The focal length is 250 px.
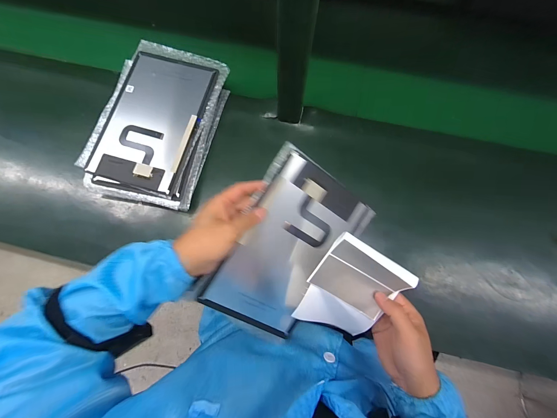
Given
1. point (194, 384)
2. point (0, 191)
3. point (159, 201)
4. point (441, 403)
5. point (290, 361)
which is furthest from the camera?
point (0, 191)

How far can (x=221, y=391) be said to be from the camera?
0.276 m

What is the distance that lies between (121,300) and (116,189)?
0.242 metres

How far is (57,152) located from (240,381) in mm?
562

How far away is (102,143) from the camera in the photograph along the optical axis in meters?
0.443

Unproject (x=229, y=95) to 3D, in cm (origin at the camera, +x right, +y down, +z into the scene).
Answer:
(-10.2, -23.8, 51.8)

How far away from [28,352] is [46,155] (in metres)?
0.421

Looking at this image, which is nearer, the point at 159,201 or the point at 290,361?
the point at 290,361

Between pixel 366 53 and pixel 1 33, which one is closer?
pixel 366 53

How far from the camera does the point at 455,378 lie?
938mm

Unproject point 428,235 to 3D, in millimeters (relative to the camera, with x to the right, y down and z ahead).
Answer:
(294, 51, 484)

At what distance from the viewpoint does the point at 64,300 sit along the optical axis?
27.6cm

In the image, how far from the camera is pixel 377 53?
0.534 metres

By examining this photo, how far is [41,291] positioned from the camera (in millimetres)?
291

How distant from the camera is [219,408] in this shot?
0.246 metres

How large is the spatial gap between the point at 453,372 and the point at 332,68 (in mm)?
1153

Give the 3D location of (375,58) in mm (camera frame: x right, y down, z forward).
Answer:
(211, -327, 538)

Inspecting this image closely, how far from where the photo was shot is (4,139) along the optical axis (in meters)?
0.510

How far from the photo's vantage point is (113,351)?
31.6 cm

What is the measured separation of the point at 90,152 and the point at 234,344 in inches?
16.14

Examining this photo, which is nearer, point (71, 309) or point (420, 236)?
point (71, 309)

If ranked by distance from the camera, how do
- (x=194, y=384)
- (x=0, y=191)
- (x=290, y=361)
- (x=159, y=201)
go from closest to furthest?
1. (x=194, y=384)
2. (x=290, y=361)
3. (x=159, y=201)
4. (x=0, y=191)

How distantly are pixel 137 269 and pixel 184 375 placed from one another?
127 millimetres
